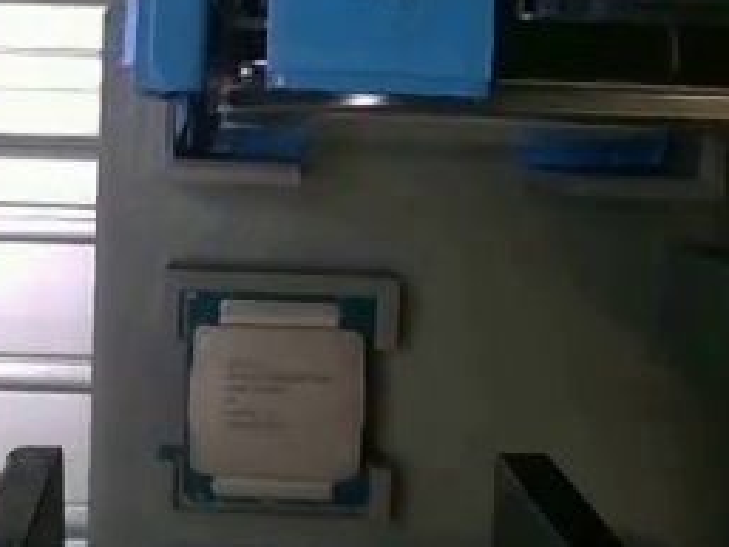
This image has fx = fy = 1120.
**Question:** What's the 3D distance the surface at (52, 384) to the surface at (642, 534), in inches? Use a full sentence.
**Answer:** A straight line from the surface at (52, 384) to the surface at (642, 534) would be 6.2 inches long.

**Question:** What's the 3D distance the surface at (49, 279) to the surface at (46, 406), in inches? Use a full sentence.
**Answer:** A straight line from the surface at (49, 279) to the surface at (46, 406) would be 1.3 inches long.

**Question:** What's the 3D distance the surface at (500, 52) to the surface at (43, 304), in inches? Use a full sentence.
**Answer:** A straight line from the surface at (500, 52) to the surface at (43, 304) would be 7.2 inches long.

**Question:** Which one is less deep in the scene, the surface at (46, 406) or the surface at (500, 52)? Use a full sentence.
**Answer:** Comparing the surface at (46, 406) with the surface at (500, 52), the nearer to the camera is the surface at (500, 52).

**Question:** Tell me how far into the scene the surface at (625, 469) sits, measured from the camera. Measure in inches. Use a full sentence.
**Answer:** The depth of the surface at (625, 469) is 12.0 inches.

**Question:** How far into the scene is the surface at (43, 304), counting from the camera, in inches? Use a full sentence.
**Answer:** In this image, the depth of the surface at (43, 304) is roughly 11.2 inches.

